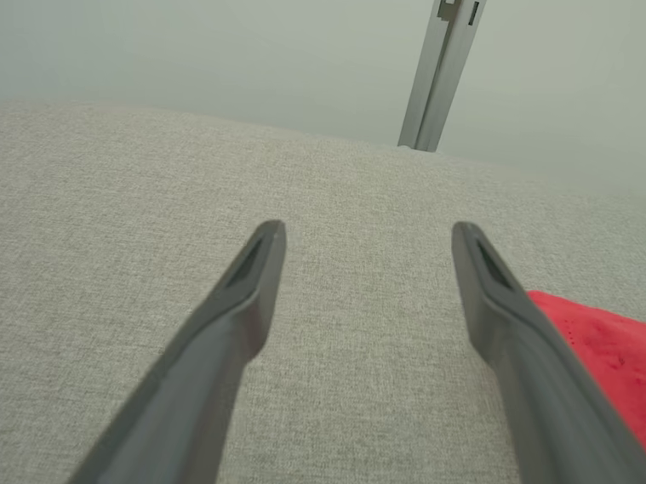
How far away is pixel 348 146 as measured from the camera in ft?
1.39

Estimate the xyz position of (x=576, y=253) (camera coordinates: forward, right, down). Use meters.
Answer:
(0.312, 0.200, 0.009)

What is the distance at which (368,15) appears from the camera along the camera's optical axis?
0.62 m

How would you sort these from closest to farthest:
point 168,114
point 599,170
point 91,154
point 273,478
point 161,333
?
1. point 273,478
2. point 161,333
3. point 91,154
4. point 168,114
5. point 599,170

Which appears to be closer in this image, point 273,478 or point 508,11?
point 273,478

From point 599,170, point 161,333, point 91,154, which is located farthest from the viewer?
point 599,170

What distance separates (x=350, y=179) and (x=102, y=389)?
0.24 metres

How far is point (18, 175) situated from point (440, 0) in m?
0.59

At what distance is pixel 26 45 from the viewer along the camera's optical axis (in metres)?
0.66

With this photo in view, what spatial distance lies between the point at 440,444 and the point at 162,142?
1.045ft

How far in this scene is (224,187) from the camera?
0.32 m

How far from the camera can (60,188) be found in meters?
0.29

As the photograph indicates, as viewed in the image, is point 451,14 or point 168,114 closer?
point 168,114

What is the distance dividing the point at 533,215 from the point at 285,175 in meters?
0.22

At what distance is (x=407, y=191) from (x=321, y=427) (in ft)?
0.72

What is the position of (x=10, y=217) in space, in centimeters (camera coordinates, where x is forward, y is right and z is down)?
(26.6, -19.3, -1.6)

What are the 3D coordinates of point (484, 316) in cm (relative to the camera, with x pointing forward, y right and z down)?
(7.9, 3.1, 1.4)

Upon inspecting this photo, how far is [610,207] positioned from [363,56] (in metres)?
0.44

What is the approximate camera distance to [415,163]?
1.365 feet

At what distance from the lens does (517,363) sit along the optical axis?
6.9 cm

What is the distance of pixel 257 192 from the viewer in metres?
0.32

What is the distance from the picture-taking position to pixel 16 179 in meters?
0.30
